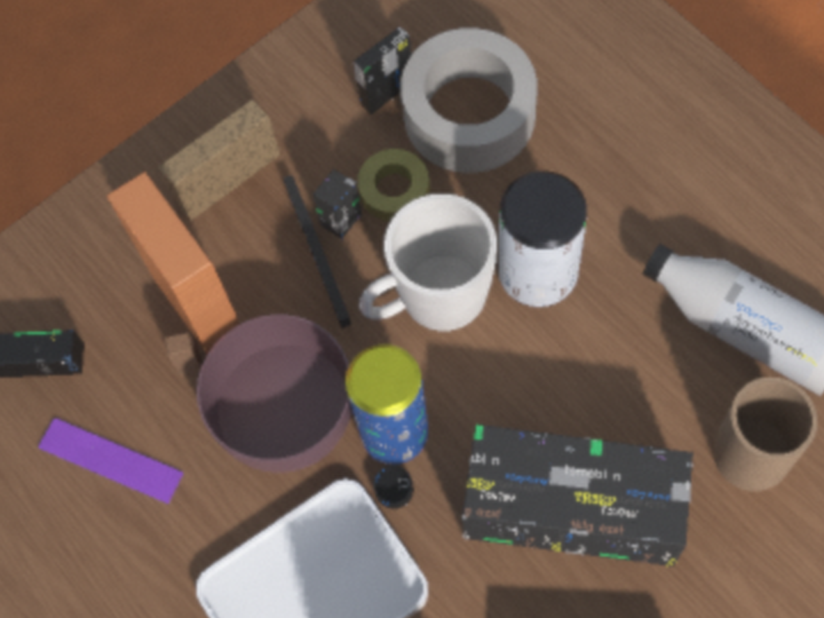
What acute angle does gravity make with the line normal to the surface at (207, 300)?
Roughly 90°.
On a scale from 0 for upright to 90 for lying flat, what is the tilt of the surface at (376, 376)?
Roughly 90°.
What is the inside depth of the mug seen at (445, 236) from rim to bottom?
Roughly 9.1 cm.
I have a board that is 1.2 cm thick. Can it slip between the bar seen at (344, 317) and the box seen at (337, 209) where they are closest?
No.
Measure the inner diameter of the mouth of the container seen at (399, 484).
Roughly 2.8 cm.
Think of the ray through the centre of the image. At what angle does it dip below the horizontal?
Roughly 68°.
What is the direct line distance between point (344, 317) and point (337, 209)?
Roughly 8.7 cm.
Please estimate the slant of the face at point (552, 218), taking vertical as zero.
Roughly 90°.
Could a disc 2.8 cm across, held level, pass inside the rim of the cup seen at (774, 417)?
Yes.
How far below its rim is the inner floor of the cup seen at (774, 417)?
Roughly 8.7 cm.
